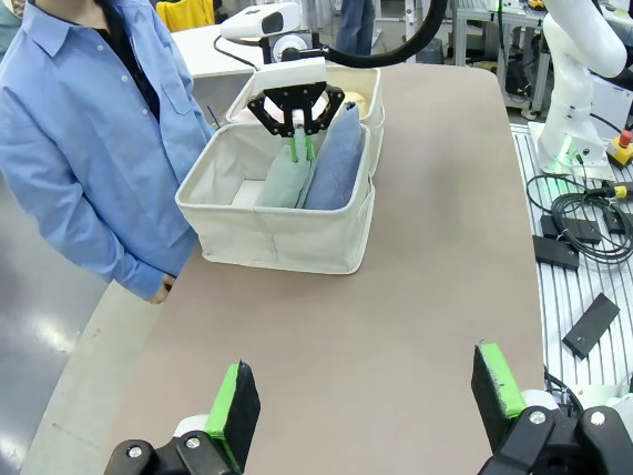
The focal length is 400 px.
Given point <216, 125> and point <526, 51>, the farther one from the lens is point <526, 51>.
Given point <39, 58> and point <111, 373>, the farther one from the lens is point <111, 373>.
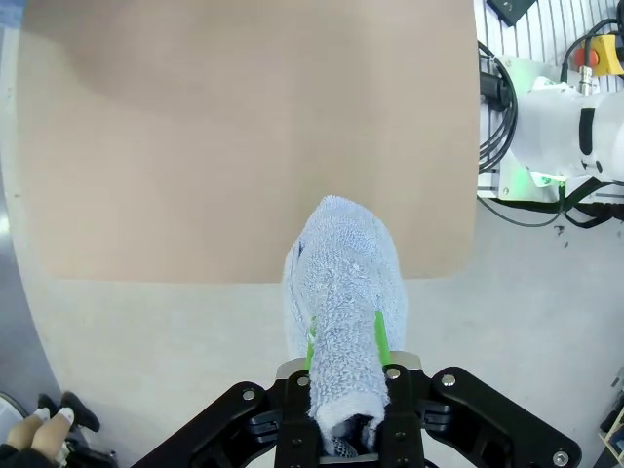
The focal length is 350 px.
Given point <533, 181> and point <222, 354>, the farther one from the lens is point <222, 354>.
Given point <205, 200> and point <363, 359>, the farther one from the lens is point <205, 200>.
